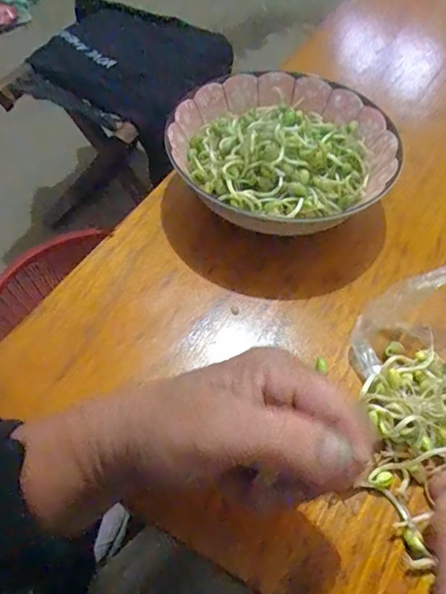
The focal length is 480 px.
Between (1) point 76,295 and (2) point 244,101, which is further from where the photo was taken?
(2) point 244,101

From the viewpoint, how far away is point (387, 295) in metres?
0.301

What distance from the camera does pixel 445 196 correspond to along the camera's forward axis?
401 millimetres

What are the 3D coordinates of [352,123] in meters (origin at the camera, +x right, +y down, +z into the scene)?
(0.105, -0.141, 0.387)

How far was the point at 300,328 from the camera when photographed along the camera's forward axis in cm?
32.0

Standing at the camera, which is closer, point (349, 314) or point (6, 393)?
point (6, 393)

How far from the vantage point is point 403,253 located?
359 millimetres

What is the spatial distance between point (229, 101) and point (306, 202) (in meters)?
0.133

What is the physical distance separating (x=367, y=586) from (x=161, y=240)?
25.1 cm

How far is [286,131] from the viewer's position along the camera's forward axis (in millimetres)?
350

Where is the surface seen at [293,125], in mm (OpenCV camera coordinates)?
(54, -131, 362)

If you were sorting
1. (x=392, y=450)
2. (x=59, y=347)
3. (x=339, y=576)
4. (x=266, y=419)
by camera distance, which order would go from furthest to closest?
(x=59, y=347), (x=392, y=450), (x=339, y=576), (x=266, y=419)

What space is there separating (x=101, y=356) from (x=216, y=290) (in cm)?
9.0

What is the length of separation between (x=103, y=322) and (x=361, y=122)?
0.858ft

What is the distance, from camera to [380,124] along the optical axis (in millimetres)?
380

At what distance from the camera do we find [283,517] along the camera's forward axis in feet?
0.800

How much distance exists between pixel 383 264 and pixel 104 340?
207mm

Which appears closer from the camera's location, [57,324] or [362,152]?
[57,324]

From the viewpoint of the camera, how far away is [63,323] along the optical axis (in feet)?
1.020

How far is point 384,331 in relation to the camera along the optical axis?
1.034 ft

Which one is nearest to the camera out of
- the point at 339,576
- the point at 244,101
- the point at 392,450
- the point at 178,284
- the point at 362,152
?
the point at 339,576

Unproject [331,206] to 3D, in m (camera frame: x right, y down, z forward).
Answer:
(0.079, -0.066, 0.347)

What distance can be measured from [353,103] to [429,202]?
104 millimetres
